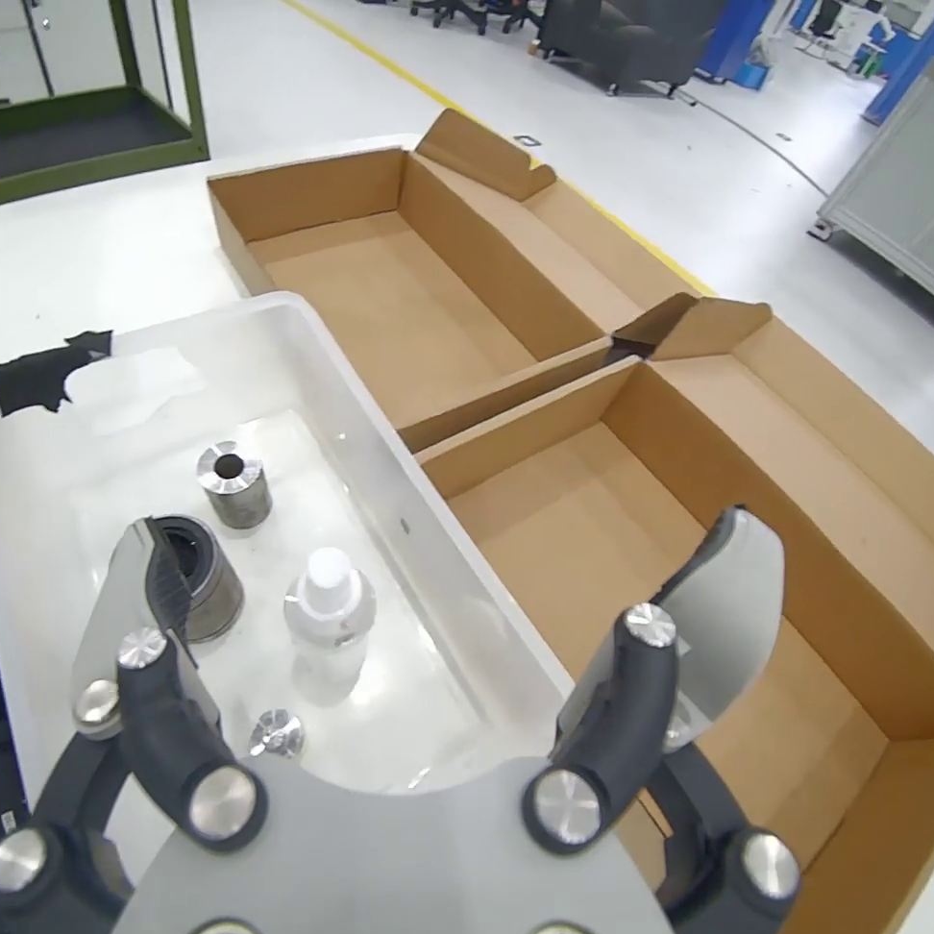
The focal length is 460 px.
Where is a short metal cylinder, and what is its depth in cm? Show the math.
Position in the image: (233, 480)
Endpoints: (214, 445), (259, 523)
Size in pixels = sqrt((259 - 214)^2 + (523 - 445)^2) = 90 px
True size ≈ 5.8 cm
Distance from the camera = focal length * true size / size in pixels = 460 * 5.8 / 90 = 29.6 cm
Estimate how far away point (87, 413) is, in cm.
27.3
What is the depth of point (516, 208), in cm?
53.9
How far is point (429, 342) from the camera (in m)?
0.417
